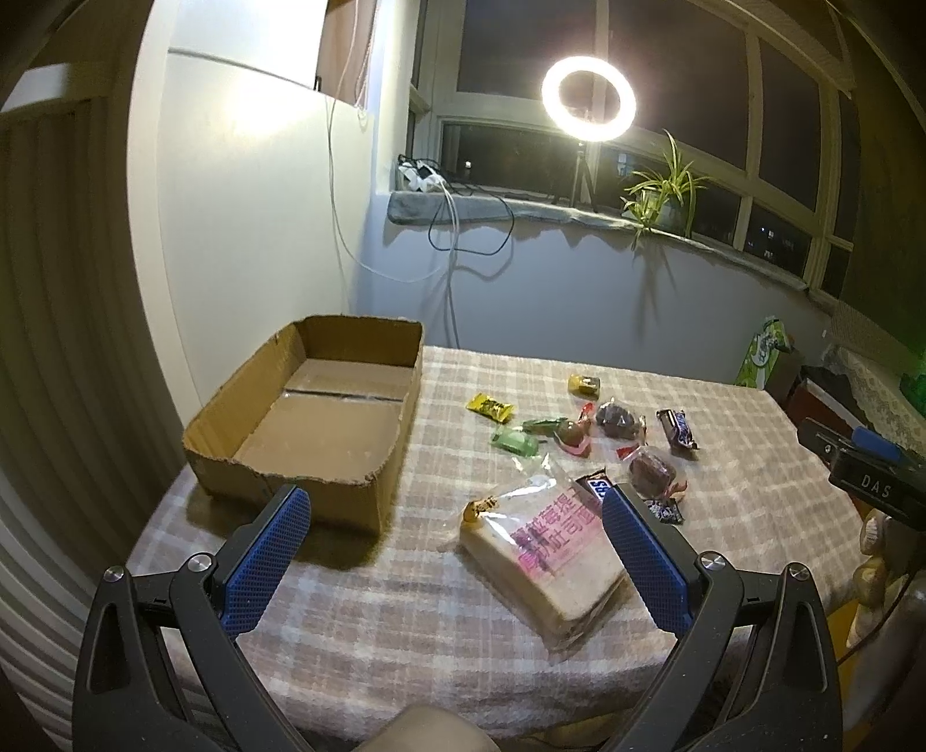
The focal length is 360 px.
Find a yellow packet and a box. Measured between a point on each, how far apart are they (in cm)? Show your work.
Yellow packet: pixel (480, 403), depth ≈ 38.3 cm
Box: pixel (316, 410), depth ≈ 35.1 cm
Gap across the image ≈ 17.2 cm
Depth gap = 38.3 - 35.1 = 3.2 cm
Distance = sqrt(gap across the image^2 + depth gap^2) = sqrt(17.2^2 + 3.2^2) = 17.5 cm
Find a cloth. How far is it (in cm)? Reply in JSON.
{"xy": [400, 622], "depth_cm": 18.1}
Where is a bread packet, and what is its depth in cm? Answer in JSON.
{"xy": [538, 541], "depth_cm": 20.4}
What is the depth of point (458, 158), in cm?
133.0
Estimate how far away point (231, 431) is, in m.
0.28
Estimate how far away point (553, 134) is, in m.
1.21
